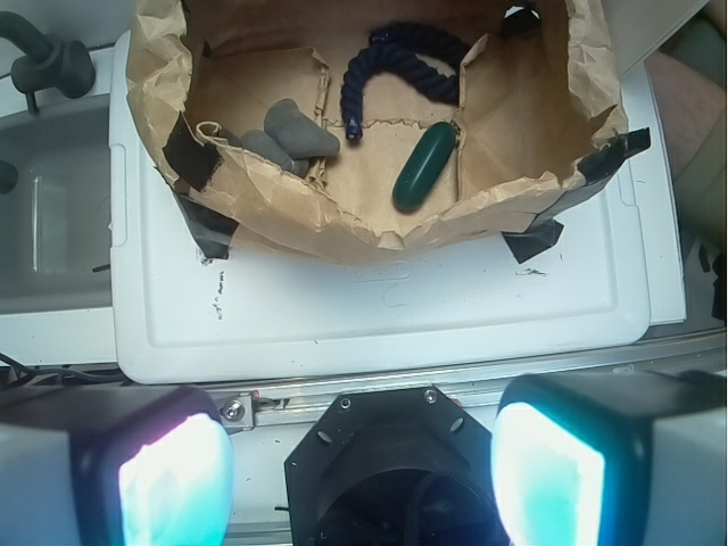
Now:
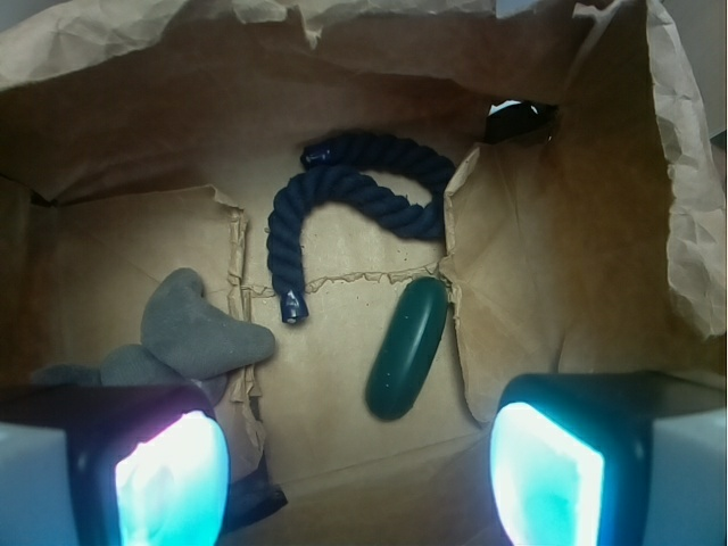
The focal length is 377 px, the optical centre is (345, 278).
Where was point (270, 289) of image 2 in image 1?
[339, 121]
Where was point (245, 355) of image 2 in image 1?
[322, 145]
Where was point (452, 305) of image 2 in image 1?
[458, 142]
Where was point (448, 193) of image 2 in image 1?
[463, 64]
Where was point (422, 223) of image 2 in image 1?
[445, 86]
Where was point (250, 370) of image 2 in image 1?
[323, 162]
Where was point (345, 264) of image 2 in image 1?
[390, 112]
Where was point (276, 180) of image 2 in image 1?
[351, 52]
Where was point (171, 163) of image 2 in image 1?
[285, 36]
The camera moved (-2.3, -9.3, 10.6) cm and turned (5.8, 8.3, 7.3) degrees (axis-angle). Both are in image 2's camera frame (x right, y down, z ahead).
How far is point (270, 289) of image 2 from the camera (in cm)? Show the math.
In image 1: (339, 121)
Lens distortion: small
Corrected for the turn = (339, 121) rotated by (-5.8, -8.3, -7.3) degrees = (268, 167)
Disparity in y = 167 - 289 = -122 px
Pixels from centre = 167 - 278 = -111 px
Depth = (focal length * move down - pixels from centre * move ahead) / disparity = (377 * (-9.3) - (-111) * 10.6) / (-122) = (-3506.1 - (-1176.6)) / (-122) = -2329.5 / (-122) = 19.1 cm
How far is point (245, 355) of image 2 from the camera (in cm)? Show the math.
In image 1: (322, 145)
Lens distortion: small
Corrected for the turn = (322, 145) rotated by (-5.8, -8.3, -7.3) degrees = (254, 191)
Disparity in y = 191 - 355 = -164 px
Pixels from centre = 191 - 278 = -87 px
Depth = (focal length * move down - pixels from centre * move ahead) / disparity = (377 * (-9.3) - (-87) * 10.6) / (-164) = (-3506.1 - (-922.2)) / (-164) = -2583.9 / (-164) = 15.8 cm
